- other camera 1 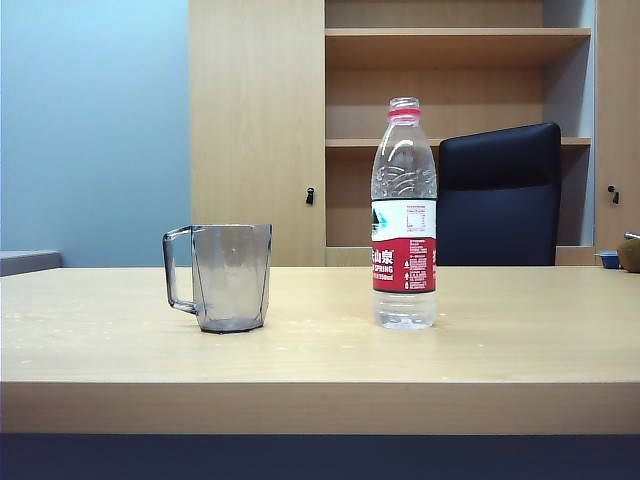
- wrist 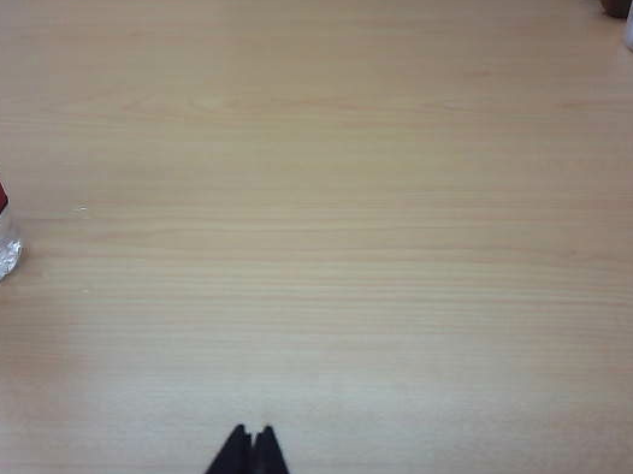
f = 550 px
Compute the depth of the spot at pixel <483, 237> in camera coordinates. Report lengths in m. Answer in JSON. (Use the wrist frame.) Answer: {"answer_m": 0.336}
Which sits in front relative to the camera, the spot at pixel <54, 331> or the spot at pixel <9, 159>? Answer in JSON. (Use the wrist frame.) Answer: {"answer": "spot at pixel <54, 331>"}
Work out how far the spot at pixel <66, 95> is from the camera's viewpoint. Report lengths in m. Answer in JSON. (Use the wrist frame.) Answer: {"answer_m": 0.512}
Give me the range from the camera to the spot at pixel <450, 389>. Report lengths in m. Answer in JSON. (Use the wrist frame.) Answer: {"answer_m": 0.247}
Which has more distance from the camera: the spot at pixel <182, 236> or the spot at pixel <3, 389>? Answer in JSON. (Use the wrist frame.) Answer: {"answer": "spot at pixel <182, 236>"}
